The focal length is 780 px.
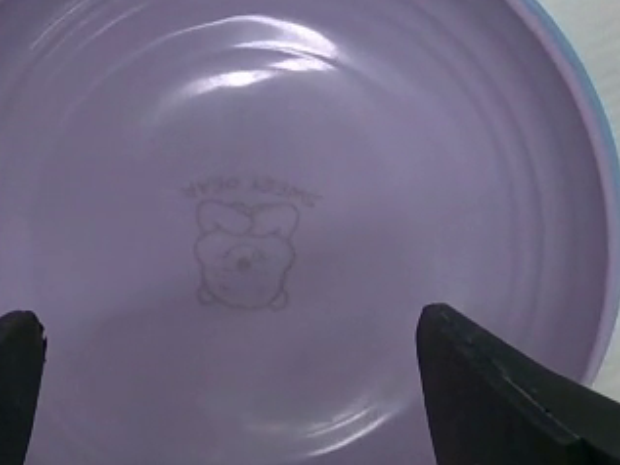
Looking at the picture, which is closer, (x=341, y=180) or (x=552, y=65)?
(x=552, y=65)

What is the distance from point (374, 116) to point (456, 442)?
11.5cm

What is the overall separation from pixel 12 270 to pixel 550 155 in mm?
155

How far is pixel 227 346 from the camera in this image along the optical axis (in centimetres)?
22.7

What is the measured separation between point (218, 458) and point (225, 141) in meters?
0.09

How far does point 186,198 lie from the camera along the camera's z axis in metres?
0.22

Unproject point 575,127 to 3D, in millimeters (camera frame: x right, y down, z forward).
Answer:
(67, -26, 200)

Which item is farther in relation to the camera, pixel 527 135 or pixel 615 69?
pixel 615 69

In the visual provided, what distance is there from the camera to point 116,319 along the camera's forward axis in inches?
8.92

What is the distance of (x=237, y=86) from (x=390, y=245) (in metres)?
0.06

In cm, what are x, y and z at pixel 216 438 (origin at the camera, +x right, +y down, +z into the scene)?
(-2.8, 6.2, 23.1)

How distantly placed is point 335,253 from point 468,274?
0.04 metres

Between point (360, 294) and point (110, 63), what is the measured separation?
0.10 m

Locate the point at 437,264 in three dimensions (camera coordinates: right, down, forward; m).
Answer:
(0.036, 0.009, 0.222)

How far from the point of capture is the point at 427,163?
21.9cm

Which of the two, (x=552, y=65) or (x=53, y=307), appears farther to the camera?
(x=53, y=307)

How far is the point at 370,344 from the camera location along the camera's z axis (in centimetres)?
22.6

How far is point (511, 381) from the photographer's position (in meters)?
0.10

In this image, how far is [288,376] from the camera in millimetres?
228

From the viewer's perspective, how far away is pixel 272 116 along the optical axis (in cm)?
21.9

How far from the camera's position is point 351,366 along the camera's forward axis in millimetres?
227
